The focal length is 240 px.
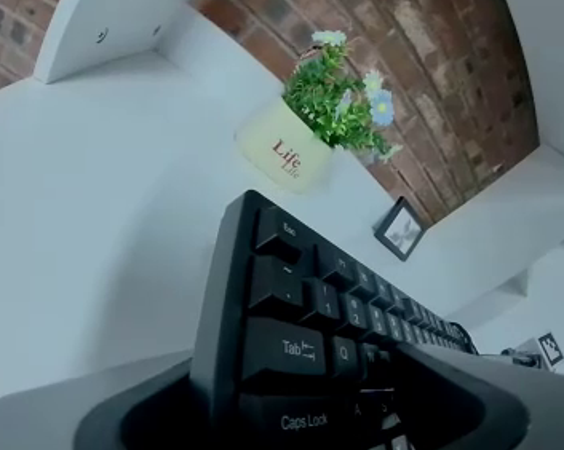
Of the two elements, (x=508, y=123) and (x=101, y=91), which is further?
(x=508, y=123)

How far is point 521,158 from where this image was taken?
1.708ft

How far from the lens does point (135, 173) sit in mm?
157

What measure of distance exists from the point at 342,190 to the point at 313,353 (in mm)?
421

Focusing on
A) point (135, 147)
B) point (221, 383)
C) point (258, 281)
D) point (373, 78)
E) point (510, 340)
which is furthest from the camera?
point (510, 340)

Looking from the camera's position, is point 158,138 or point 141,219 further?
point 158,138

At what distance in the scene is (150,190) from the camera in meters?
0.159

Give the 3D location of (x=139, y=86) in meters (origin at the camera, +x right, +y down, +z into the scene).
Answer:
(-0.146, -0.138, 0.211)

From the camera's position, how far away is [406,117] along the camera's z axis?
0.457 metres

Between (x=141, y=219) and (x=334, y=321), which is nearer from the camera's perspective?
(x=334, y=321)

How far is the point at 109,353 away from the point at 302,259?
9.7 centimetres

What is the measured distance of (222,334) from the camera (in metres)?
0.080

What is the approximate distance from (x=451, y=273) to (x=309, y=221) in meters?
0.416

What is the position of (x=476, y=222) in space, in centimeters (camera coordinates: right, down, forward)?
(47.2, -0.6, 47.8)

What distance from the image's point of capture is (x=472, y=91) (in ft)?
1.329

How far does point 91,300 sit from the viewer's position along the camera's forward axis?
3.79 inches

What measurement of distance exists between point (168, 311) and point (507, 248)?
0.615 meters

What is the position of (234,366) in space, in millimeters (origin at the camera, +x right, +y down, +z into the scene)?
(-17, 48, 75)

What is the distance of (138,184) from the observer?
0.503 feet

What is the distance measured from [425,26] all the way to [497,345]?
109.1cm

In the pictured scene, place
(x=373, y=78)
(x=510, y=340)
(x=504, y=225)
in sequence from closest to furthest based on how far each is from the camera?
(x=373, y=78), (x=504, y=225), (x=510, y=340)

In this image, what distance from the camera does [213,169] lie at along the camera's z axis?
22.6 centimetres

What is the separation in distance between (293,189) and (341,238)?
113 millimetres
